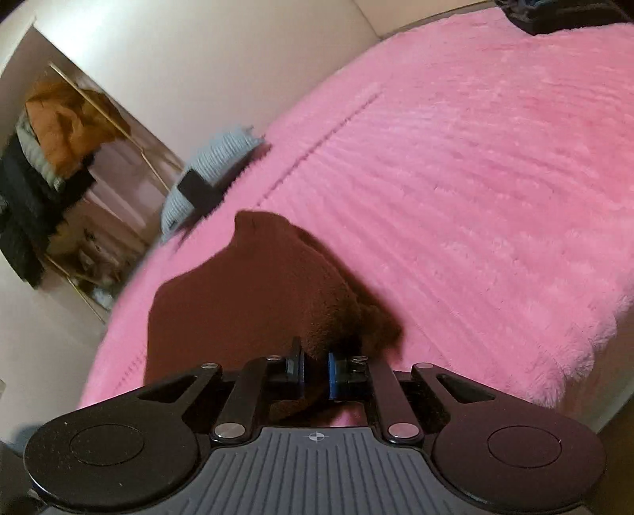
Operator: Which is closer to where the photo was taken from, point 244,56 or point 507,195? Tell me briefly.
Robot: Point 507,195, by the look of it.
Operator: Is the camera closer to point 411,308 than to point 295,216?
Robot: Yes.
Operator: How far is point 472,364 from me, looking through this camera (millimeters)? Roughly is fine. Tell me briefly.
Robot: Depth: 115 mm.
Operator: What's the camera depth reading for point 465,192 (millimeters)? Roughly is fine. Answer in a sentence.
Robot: I'd estimate 181 mm.
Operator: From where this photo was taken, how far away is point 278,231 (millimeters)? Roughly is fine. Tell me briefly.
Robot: Approximately 239 mm.
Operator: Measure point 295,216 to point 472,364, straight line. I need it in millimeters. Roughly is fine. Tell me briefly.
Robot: Best guess: 273 mm.
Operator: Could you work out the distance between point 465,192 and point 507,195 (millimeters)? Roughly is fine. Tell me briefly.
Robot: approx 33 mm
